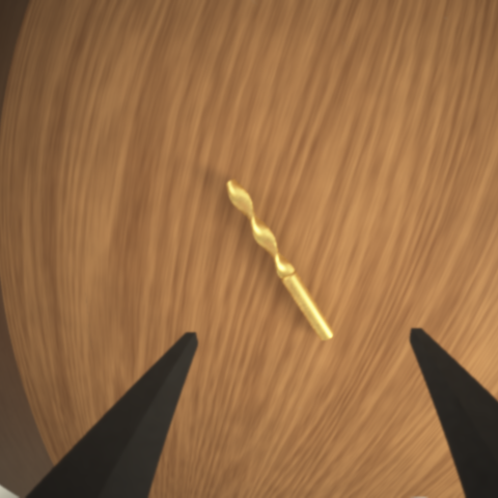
Prompt: Which way and how far, horizontally and vertically, to line the fingers up with the spot at pixel <46, 245>?
Response: left by 17.7 cm, up by 0.6 cm

Prompt: What lateral correction lines the TCP up with the drill bit?
Response: left by 1.1 cm

Prompt: Please give the horizontal and the vertical move that line up the jaws with the spot at pixel <224, 77>.
Response: left by 4.0 cm, up by 9.7 cm

Prompt: Give the horizontal offset in the image from the fingertips to the spot at pixel <215, 23>.
Response: left by 4.6 cm

Prompt: In the direction the gripper is pointing, how far off is the spot at pixel <224, 77>?
Response: 8.1 cm

Prompt: What distance separates the spot at pixel <215, 23> from the camera?
Response: 13.9 cm

